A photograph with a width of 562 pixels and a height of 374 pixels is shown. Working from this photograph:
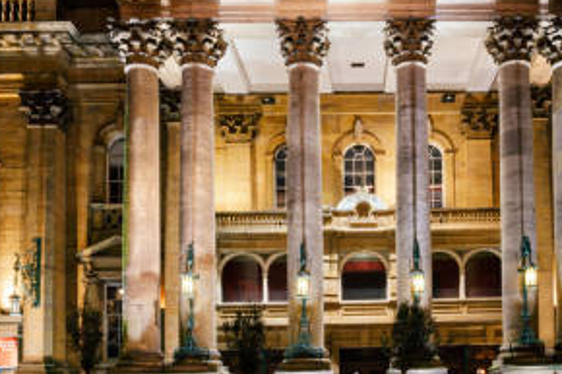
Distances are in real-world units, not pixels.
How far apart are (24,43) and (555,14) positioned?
1814 centimetres

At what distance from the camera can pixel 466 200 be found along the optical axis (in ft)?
141

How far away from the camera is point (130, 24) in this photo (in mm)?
35453

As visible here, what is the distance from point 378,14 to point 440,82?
803 centimetres

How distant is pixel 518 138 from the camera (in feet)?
113

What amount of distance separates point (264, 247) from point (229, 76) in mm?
6281

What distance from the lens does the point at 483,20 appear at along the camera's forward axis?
35063 mm

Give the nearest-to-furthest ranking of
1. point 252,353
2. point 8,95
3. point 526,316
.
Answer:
point 252,353, point 526,316, point 8,95

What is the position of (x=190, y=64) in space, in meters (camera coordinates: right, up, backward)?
(-2.70, 3.67, -35.40)

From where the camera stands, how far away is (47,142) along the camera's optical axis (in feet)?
135

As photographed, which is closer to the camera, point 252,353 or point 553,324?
point 252,353

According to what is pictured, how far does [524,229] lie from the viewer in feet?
111

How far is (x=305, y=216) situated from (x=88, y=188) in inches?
428

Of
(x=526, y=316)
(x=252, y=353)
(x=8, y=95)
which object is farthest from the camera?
(x=8, y=95)

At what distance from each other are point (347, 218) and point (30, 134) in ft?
37.5

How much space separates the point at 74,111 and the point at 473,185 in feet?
48.2

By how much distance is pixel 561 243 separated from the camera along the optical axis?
3405 cm

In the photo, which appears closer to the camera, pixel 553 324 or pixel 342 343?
pixel 553 324

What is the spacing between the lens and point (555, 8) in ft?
115

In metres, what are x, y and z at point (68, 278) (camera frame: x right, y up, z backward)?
(-7.29, -3.11, -41.38)

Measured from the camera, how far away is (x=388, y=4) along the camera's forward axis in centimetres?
3520

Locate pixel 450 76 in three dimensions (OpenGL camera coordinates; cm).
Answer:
(608, 395, -4182)

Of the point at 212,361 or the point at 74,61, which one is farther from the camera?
the point at 74,61
